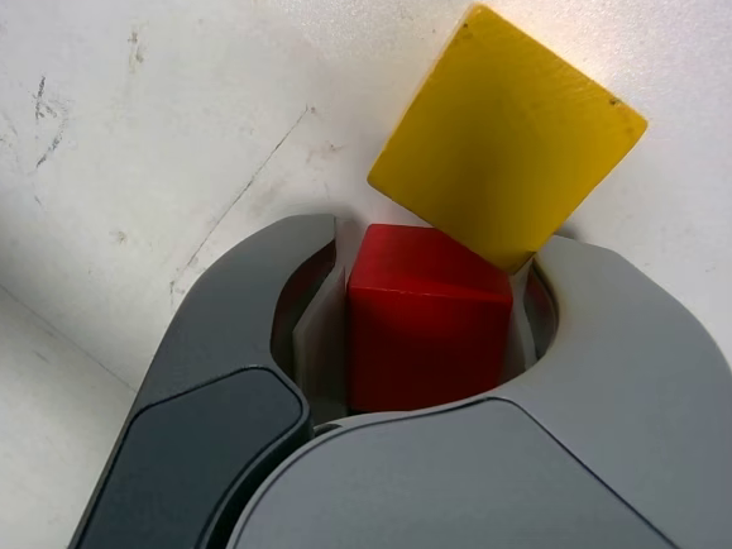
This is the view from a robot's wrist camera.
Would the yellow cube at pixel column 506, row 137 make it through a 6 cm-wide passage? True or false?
true
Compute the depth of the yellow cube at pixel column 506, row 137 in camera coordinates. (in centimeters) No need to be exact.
10 cm or so.
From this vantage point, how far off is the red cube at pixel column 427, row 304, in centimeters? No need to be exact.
Somewhere near 11 cm.
